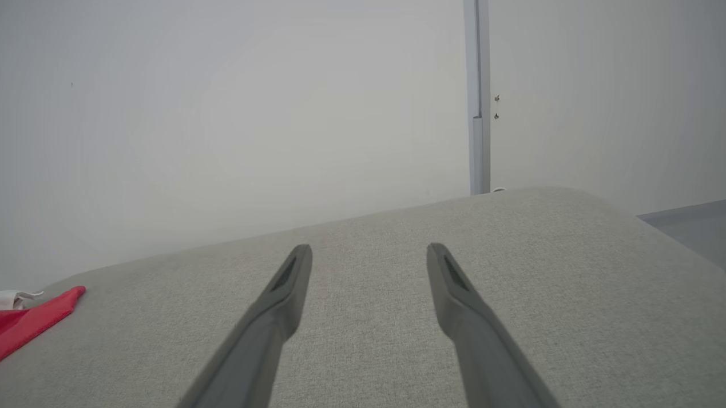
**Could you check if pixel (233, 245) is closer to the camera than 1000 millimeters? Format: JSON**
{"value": true}

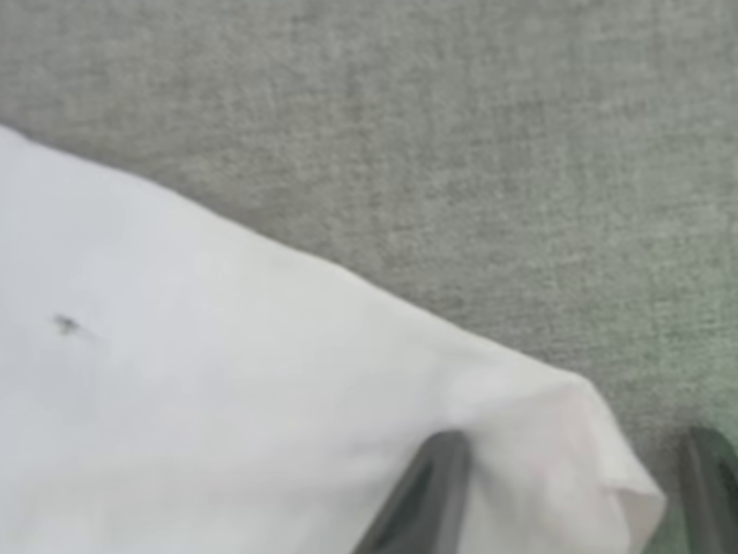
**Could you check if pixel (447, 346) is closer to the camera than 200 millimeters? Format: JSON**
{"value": true}

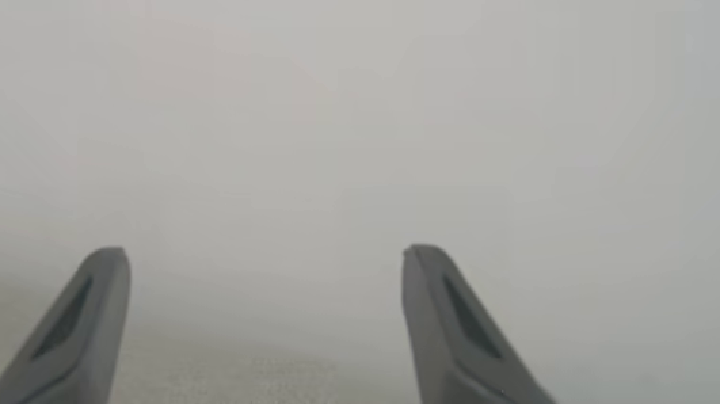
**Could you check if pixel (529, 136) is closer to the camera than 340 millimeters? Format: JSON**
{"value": false}

